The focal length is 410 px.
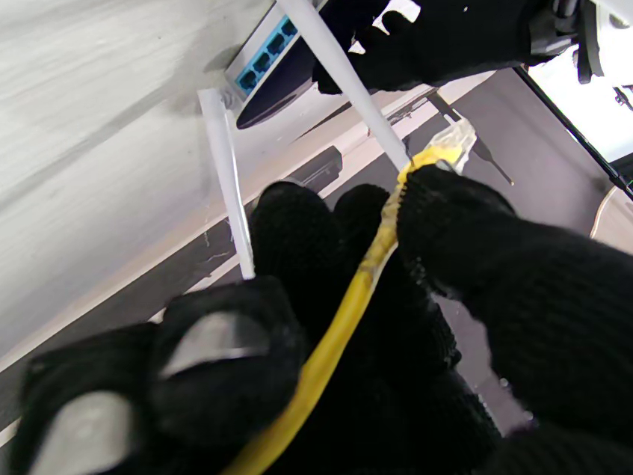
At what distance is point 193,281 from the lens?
56.2 centimetres

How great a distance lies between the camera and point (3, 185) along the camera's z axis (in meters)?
0.210

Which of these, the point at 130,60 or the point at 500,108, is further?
the point at 500,108

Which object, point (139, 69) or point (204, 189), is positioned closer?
point (139, 69)

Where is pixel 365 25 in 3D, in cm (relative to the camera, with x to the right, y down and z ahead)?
(3.3, -14.1, 26.8)

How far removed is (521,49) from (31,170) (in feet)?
0.830

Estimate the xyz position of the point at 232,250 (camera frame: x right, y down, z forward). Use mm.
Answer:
(-114, 19, 593)

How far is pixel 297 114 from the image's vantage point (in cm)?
51.5

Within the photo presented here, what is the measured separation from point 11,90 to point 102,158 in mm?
93

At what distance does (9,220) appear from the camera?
0.239m

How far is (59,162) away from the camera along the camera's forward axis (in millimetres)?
227

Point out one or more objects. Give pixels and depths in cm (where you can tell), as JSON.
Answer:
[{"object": "yellow Ethernet cable", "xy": [341, 316]}, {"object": "blue ports", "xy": [266, 56], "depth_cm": 26.0}]

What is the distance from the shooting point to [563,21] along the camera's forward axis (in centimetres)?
17.9

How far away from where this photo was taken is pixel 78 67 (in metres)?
0.178

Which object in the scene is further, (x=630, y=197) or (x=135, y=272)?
(x=630, y=197)

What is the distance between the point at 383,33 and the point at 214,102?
118mm

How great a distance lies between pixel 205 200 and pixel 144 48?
32.9 centimetres

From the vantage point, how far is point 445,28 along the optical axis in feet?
0.678
